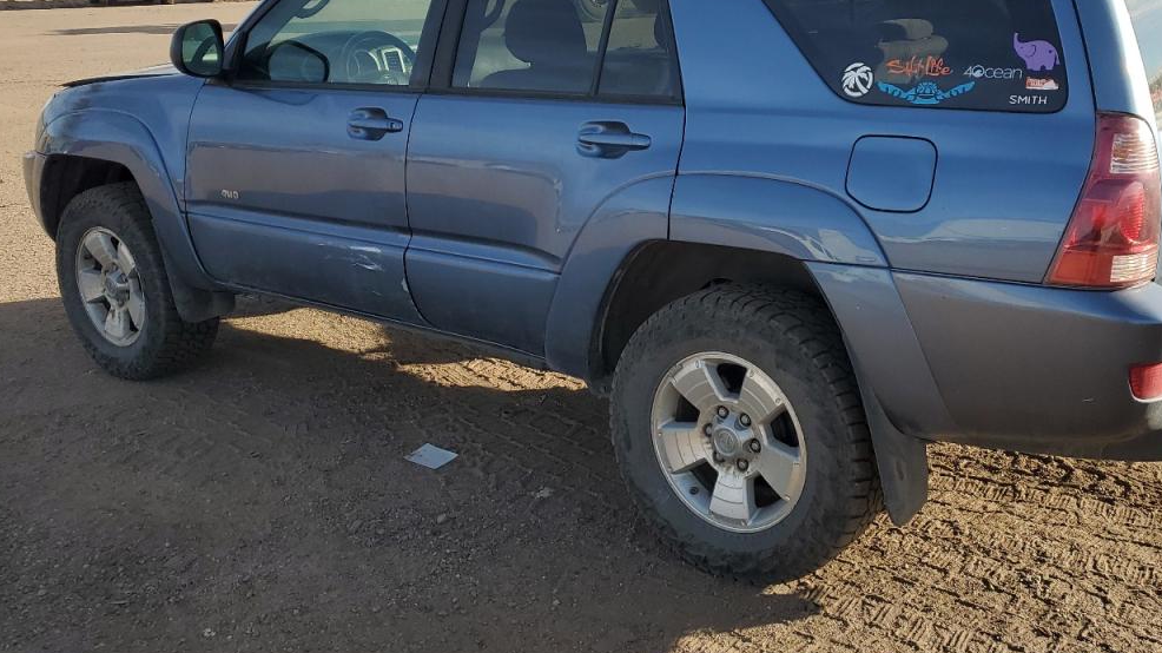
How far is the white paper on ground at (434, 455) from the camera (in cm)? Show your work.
Opposite edges: (405, 457), (456, 453)
True span ≈ 18.5 cm
Span in the image = √((456 - 405)² + (457 - 453)²) = 51 px
Focal length ≈ 1200 px
Depth = focal length · true span / span in the image = 1200 · 18.5 / 51 = 435.3 cm
